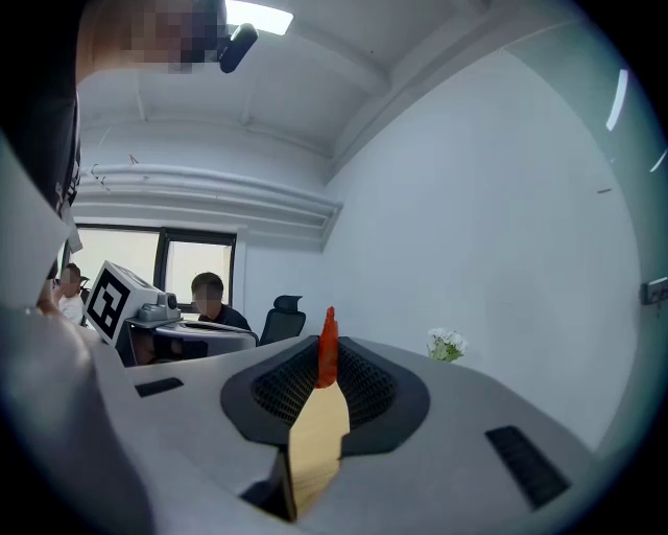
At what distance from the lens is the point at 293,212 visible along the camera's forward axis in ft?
6.10

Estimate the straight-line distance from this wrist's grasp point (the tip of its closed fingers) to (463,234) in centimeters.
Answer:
94.9

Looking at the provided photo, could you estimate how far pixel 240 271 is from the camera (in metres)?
1.57

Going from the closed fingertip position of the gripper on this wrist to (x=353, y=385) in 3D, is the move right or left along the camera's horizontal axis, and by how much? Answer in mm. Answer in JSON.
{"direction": "right", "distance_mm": 20}

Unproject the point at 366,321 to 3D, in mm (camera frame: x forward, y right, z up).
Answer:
(1300, 302, -501)

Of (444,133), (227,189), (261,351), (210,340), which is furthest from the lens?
(227,189)

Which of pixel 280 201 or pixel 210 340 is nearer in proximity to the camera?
pixel 210 340

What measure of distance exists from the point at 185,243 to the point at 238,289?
3.062 ft

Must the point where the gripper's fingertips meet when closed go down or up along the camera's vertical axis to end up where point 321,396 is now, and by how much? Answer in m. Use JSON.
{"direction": "down", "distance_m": 0.460}

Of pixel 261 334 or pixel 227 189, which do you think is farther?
pixel 261 334

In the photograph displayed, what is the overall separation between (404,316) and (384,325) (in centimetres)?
20.2

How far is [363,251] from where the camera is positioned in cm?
139.2

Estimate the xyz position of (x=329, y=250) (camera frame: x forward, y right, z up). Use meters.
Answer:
(1.918, -0.033, 0.163)

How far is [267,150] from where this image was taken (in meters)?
1.78

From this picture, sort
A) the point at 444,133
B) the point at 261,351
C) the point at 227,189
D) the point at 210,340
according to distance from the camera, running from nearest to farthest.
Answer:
the point at 261,351 → the point at 210,340 → the point at 444,133 → the point at 227,189

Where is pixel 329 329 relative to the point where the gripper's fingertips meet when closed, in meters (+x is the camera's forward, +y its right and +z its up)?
(0.004, 0.005, 0.004)

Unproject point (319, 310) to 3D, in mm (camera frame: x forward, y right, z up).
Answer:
(1961, -154, -606)

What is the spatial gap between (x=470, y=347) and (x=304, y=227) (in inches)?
78.95

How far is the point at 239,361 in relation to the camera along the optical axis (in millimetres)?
62

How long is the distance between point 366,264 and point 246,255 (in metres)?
1.28

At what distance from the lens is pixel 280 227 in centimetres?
185.9

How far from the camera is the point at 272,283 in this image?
173.3 centimetres

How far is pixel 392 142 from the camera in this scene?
1099mm

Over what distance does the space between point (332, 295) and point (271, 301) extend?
0.70 metres

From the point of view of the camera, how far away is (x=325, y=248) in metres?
2.00

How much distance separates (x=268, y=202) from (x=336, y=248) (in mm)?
901

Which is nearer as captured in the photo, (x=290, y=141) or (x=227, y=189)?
(x=227, y=189)
